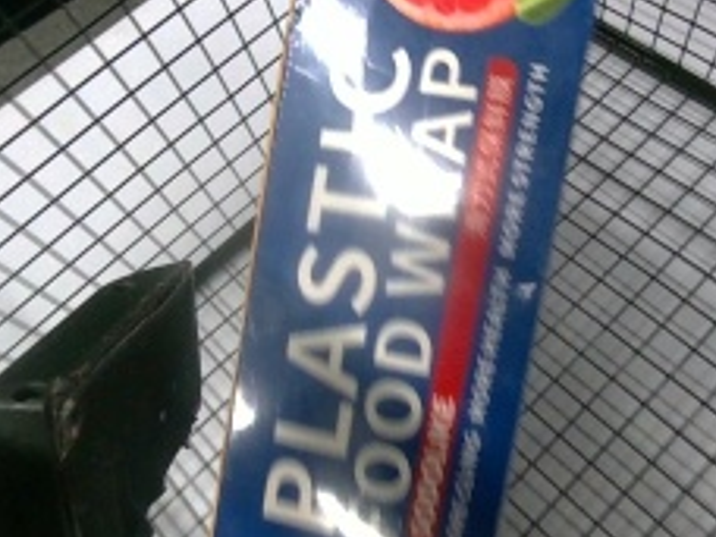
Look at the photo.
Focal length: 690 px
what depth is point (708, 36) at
approximately 0.267 m
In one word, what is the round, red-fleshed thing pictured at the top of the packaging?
Fruit
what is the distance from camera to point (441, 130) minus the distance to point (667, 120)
approximately -0.145 m
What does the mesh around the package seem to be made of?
Dark metal wire
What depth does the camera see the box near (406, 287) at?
approximately 0.115 m
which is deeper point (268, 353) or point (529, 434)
point (529, 434)
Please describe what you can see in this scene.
A glossy blue package with large white lettering and a red stripe sits at an angle inside a dark wire mesh container. Bright glare washes out some of its lettering, and a pale surface shows through the mesh. A dark, worn gripper finger pokes in from the left.
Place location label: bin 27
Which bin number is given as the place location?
The place location is bin 27.
